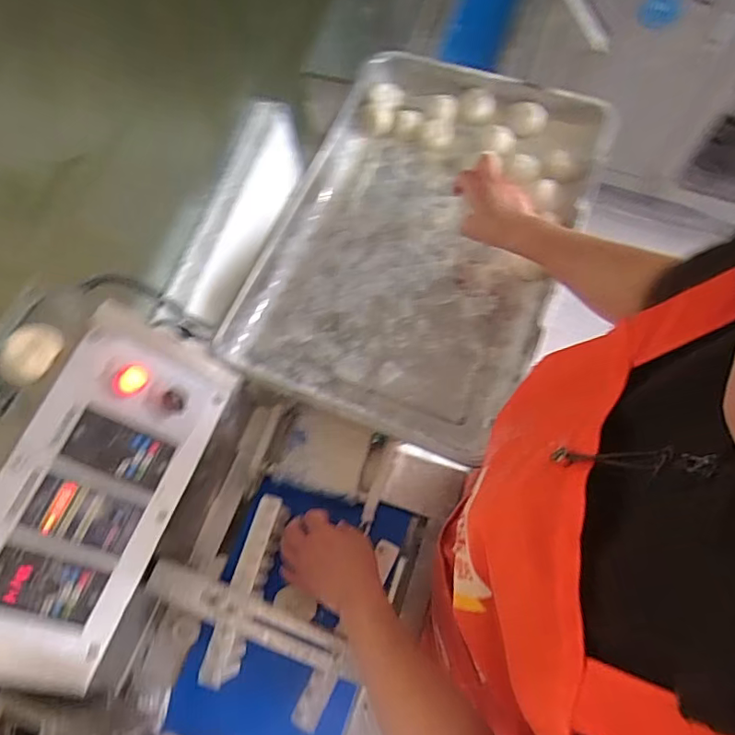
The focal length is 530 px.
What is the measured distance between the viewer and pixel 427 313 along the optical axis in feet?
2.34

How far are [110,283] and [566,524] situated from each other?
590 mm

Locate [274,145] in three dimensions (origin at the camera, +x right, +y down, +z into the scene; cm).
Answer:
(-25.2, -59.8, 143.1)

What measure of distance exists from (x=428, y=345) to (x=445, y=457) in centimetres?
15.1

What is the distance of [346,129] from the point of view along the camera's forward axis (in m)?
0.78

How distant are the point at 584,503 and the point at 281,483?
1.509 ft

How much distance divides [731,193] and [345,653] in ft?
5.42

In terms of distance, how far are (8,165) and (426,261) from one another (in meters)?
1.48

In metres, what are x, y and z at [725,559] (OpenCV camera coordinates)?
(0.134, 0.072, 0.199)

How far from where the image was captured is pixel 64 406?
0.52 m

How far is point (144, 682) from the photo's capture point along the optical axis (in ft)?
1.96

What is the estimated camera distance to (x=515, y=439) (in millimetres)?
362

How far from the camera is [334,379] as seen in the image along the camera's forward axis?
690 mm

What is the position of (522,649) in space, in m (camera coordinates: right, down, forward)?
(0.075, 0.137, 0.258)

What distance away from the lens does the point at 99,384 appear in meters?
0.54

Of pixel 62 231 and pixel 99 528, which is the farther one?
pixel 62 231

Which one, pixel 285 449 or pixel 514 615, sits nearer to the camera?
pixel 514 615

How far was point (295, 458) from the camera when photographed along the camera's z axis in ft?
2.18

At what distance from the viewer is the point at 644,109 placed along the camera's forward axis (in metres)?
1.19

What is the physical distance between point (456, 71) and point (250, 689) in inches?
34.45

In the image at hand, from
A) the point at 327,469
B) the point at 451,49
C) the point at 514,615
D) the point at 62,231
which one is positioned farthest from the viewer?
the point at 62,231

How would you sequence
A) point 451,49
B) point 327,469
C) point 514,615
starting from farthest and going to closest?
point 451,49 → point 327,469 → point 514,615

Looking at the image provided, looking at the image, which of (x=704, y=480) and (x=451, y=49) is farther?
(x=451, y=49)
